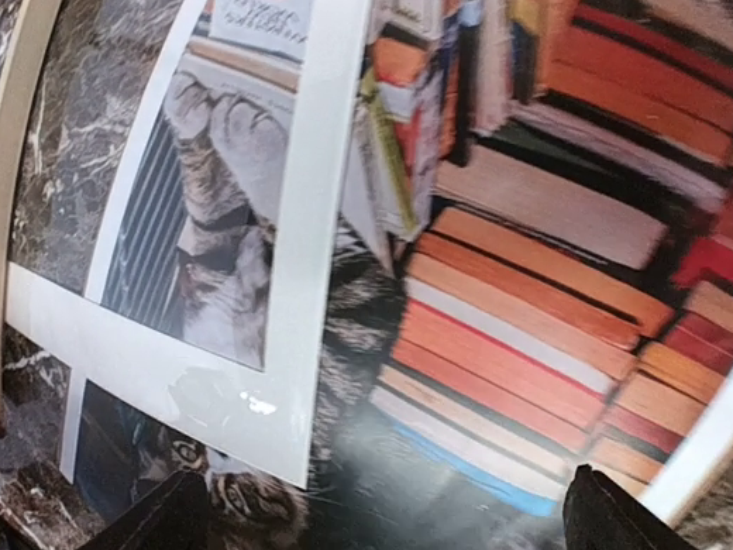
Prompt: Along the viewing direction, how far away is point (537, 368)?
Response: approximately 156 millimetres

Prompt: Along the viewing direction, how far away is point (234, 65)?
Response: approximately 191 millimetres

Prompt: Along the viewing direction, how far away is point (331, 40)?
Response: approximately 172 millimetres

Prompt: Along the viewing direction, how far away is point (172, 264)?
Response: approximately 216 millimetres

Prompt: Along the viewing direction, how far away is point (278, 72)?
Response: approximately 183 millimetres

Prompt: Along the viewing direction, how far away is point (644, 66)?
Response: approximately 131 millimetres

